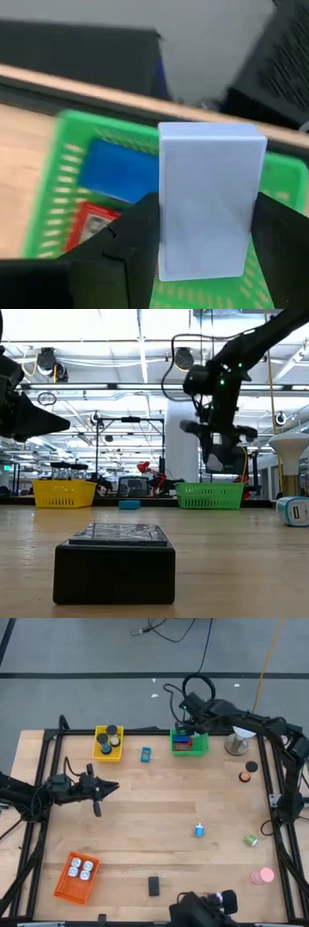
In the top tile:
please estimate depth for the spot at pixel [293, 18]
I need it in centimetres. 47.5
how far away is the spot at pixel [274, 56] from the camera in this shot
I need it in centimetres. 47.2
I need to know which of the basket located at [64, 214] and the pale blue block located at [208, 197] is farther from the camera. basket
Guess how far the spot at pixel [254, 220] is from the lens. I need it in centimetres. 9.5
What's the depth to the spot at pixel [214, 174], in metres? 0.094
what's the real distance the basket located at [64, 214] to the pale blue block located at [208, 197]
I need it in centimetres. 12.1
